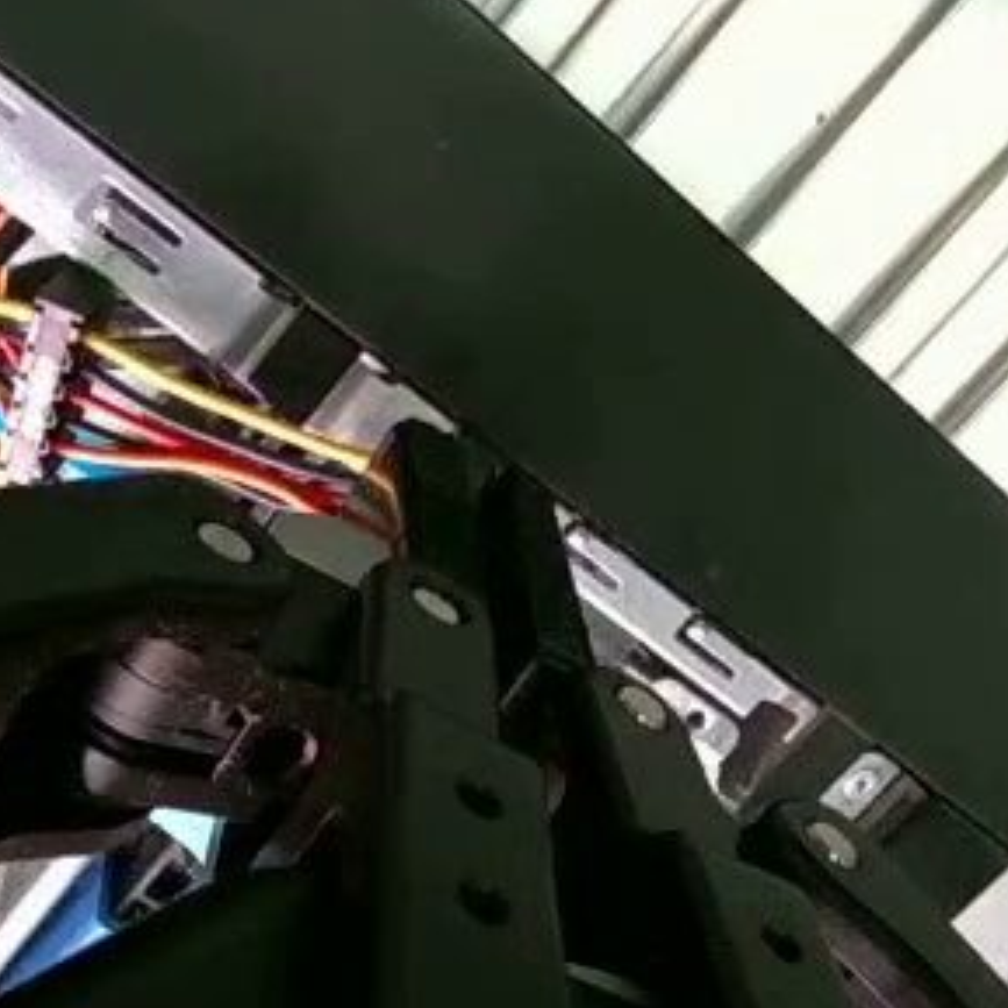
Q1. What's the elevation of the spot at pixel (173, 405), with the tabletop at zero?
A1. 17.0 centimeters

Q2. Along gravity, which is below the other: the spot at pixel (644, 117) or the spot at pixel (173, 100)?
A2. the spot at pixel (644, 117)

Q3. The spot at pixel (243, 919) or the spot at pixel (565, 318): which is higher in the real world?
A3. the spot at pixel (243, 919)

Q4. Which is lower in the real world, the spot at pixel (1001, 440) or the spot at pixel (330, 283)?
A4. the spot at pixel (1001, 440)

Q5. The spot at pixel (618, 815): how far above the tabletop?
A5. 24.0 centimeters

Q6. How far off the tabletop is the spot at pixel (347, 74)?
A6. 17.7 centimeters

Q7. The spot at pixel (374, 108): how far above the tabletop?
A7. 17.7 centimeters

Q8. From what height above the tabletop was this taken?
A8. 33.3 centimeters

